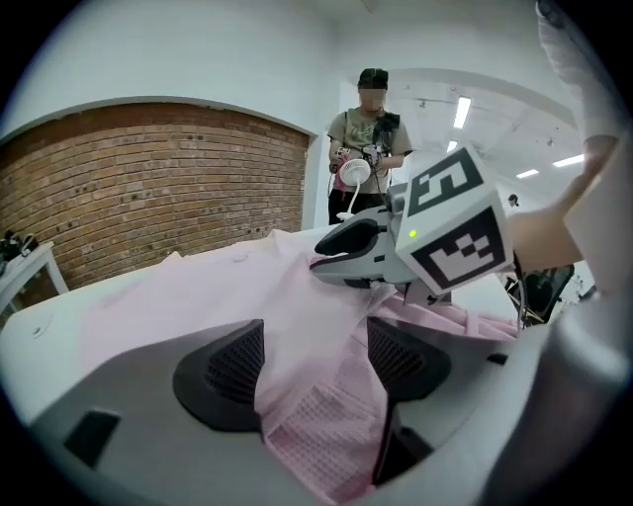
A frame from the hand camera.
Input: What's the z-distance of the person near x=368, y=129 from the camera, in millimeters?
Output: 770 mm
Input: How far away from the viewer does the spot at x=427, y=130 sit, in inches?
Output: 123.1 in
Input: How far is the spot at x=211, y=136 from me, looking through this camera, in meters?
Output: 0.764 m
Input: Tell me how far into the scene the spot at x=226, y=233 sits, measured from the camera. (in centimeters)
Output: 114.1 cm
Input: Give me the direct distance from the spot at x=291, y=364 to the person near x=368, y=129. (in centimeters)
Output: 113.1 cm
